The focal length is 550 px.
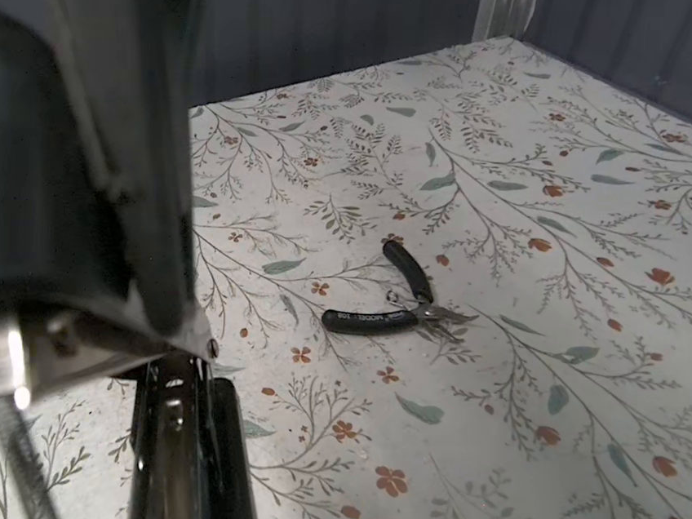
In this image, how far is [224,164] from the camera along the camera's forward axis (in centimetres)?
52.8

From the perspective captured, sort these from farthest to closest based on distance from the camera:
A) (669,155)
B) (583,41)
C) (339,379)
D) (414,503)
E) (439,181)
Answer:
(583,41) → (669,155) → (439,181) → (339,379) → (414,503)

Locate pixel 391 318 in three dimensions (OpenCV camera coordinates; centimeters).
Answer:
(2.5, 3.7, 38.4)

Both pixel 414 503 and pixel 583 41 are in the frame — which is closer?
pixel 414 503

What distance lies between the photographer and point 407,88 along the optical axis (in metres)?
0.666

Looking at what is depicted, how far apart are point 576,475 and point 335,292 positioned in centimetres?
17.2

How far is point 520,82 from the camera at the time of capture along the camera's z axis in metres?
0.686

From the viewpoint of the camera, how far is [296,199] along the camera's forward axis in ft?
1.618

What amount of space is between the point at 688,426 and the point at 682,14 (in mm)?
450

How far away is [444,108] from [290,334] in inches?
13.70

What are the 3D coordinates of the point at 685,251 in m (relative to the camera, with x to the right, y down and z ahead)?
(0.231, -0.004, 0.480)

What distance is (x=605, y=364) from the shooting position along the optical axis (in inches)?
15.30

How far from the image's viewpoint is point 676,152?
58.6 centimetres

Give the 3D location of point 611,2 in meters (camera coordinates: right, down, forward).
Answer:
(0.273, -0.262, 0.720)

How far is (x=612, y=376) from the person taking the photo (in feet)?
1.253

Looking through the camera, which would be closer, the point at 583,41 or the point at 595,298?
the point at 595,298

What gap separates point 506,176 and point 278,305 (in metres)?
0.252

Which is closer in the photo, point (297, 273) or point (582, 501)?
point (582, 501)

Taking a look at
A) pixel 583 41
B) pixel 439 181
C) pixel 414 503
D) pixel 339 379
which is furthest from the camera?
pixel 583 41

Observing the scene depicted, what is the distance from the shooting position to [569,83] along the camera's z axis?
2.242 ft

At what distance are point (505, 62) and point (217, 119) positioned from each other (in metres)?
0.347

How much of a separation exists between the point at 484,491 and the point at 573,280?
0.606 ft

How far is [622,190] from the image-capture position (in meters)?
0.534
